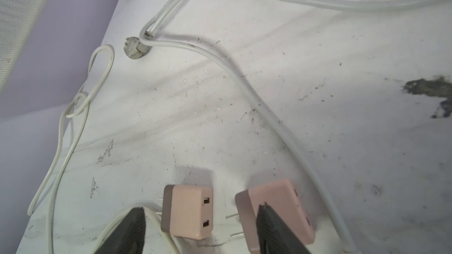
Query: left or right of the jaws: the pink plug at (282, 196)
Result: right
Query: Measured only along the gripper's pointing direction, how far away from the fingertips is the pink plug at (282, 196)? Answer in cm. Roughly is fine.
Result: 3
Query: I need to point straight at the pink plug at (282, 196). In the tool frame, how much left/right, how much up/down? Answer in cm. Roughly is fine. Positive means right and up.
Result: 6, -3
